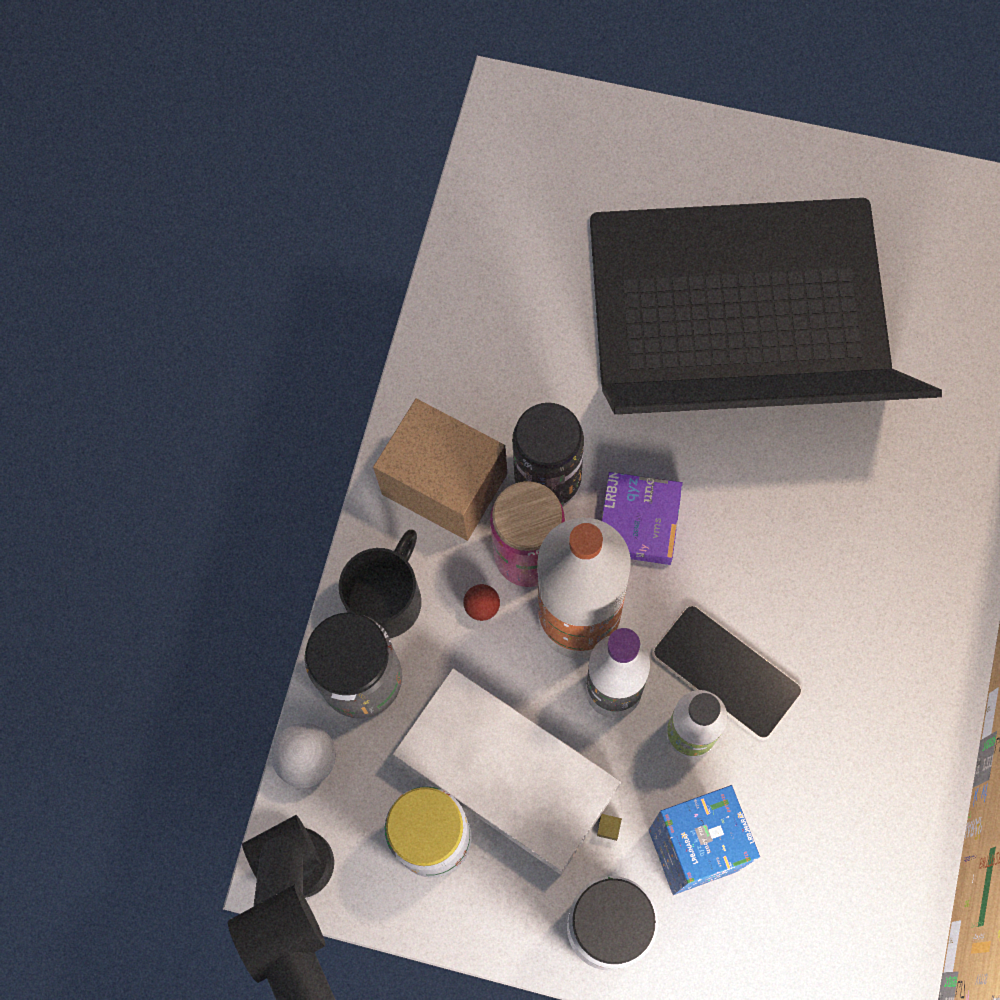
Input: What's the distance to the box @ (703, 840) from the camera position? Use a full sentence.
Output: The camera sees the box @ (703, 840) at a depth of 1.44 m.
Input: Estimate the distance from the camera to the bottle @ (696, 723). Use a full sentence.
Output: From where the picture was taken, the bottle @ (696, 723) is about 1.51 m away.
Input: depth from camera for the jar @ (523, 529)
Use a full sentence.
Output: In camera coordinates, the jar @ (523, 529) has a depth of 1.56 m.
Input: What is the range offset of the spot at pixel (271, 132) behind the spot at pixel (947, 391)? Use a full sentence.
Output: Depth-wise, the spot at pixel (271, 132) exceeds the spot at pixel (947, 391) by 1.04 m.
